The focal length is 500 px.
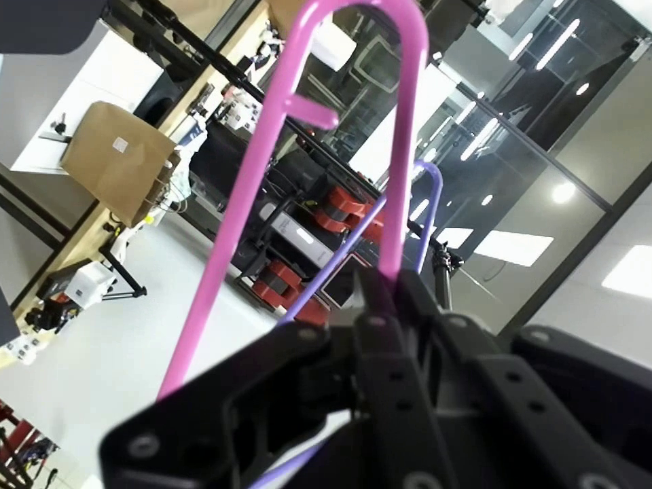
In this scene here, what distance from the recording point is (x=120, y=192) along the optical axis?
58.33 inches

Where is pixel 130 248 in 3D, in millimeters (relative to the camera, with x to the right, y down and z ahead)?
(-884, 20, 2207)

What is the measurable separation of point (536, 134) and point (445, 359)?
3.902 m

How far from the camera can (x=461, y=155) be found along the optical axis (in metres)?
3.942

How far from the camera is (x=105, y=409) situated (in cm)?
216.7

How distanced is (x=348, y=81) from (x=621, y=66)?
2.160 m

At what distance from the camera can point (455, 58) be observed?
3.912 meters

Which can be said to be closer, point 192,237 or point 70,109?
point 70,109

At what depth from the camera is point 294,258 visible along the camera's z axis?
2.536m

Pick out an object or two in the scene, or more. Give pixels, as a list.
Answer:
- pink hanger (252, 170)

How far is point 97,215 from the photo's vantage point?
5.630 feet

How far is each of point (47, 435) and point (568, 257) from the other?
123.90 inches

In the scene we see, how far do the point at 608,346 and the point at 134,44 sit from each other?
8.123 ft

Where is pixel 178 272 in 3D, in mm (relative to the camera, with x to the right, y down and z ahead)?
(-682, 127, 2270)

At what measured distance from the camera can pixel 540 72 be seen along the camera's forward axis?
12.172ft

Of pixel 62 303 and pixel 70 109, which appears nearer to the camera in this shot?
pixel 70 109

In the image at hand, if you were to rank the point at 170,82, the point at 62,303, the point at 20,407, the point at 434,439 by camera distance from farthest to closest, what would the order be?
the point at 170,82 → the point at 20,407 → the point at 62,303 → the point at 434,439

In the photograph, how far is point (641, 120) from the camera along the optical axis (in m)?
3.327
